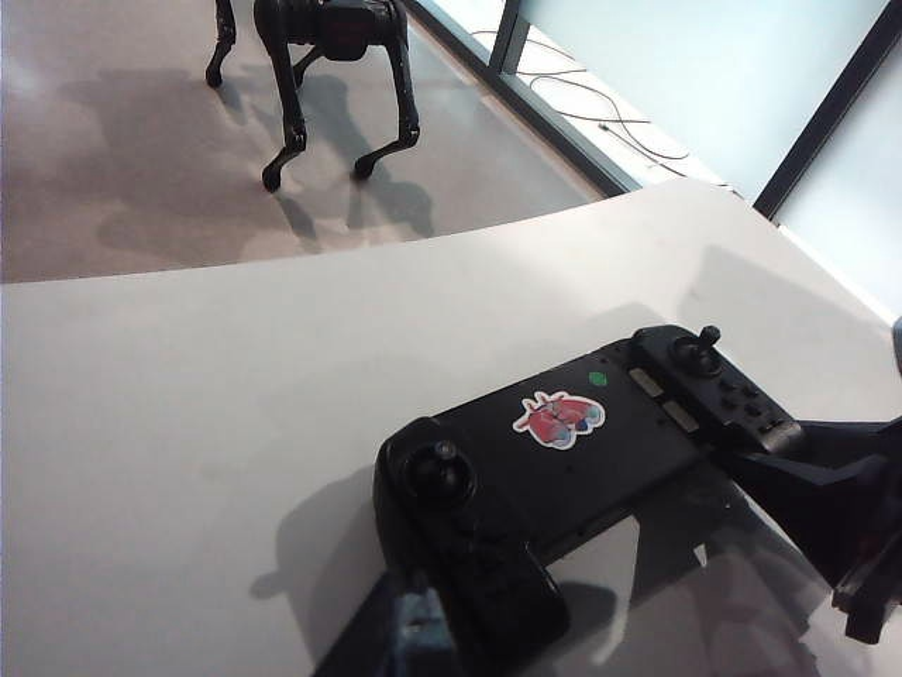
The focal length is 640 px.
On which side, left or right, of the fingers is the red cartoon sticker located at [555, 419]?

right

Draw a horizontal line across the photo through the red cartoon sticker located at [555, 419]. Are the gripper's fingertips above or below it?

below

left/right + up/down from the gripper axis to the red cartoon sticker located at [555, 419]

55mm right, 113mm down

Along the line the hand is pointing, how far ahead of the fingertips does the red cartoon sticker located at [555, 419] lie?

200mm

